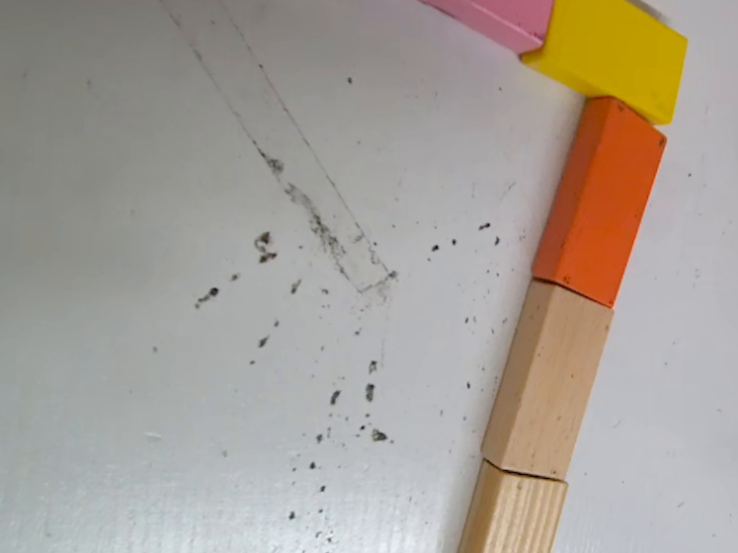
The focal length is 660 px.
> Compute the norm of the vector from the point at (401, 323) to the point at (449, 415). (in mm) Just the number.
34
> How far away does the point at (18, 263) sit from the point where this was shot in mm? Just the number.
176
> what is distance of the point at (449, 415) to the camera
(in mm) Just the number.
215
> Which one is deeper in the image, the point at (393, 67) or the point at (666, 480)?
point at (666, 480)
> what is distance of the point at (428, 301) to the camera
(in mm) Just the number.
210
